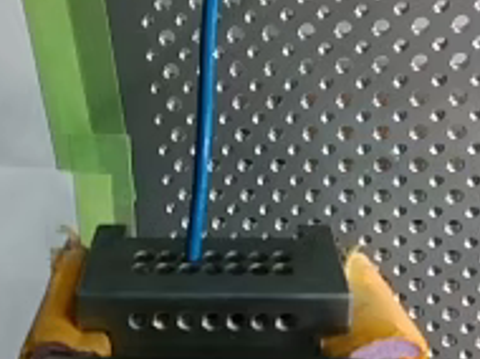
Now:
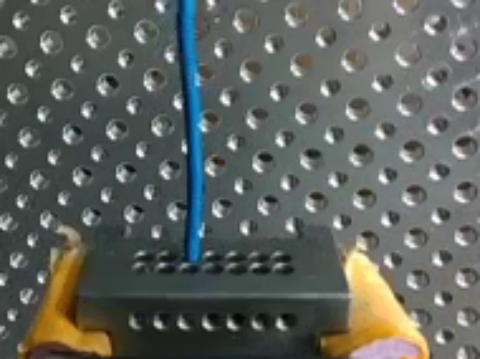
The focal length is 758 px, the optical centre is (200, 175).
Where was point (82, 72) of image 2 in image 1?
[297, 185]
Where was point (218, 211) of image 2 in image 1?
hidden
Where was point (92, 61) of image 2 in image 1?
[305, 179]
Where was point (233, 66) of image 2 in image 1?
[405, 192]
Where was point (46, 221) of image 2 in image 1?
hidden
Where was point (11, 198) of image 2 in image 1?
hidden
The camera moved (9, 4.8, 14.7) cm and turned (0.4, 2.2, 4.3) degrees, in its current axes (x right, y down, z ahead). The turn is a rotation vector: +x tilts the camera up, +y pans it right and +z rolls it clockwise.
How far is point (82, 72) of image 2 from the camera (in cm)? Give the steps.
Same point in image 1: (297, 185)
Lens distortion: small
With the camera's turn undone = (297, 185) rotated by (-0.4, -2.2, -4.3) degrees = (268, 184)
Shift in x = 268 - 82 = 186 px
Pixels from centre = 268 - 200 = 68 px
Depth = (focal length * move right - pixels from centre * move ahead) / shift = (758 * 9 - 68 * 14.7) / 186 = (6822 - 999.6) / 186 = 5822.4 / 186 = 31.3 cm
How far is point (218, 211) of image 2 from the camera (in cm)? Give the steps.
Same point in image 1: hidden, so can't triangulate
Estimated depth: about 33.4 cm
